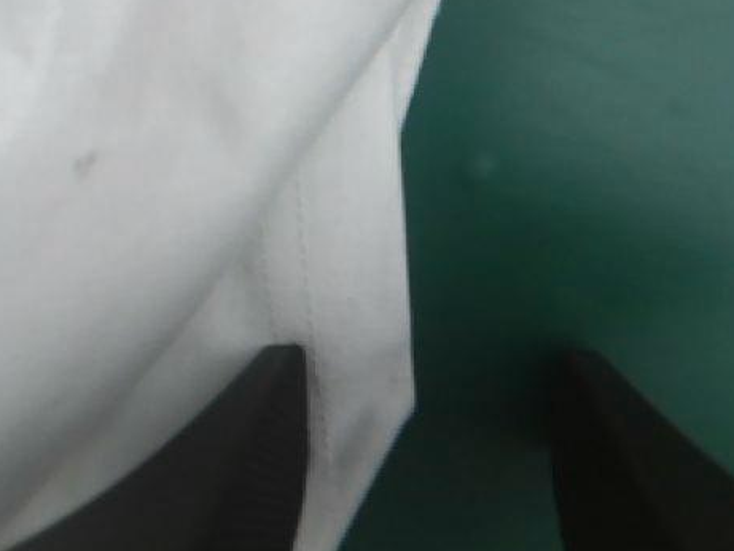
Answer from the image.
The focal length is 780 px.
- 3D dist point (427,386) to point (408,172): 3.4 centimetres
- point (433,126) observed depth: 11.0 centimetres
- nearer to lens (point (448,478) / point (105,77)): point (105,77)
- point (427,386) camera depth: 12.4 centimetres
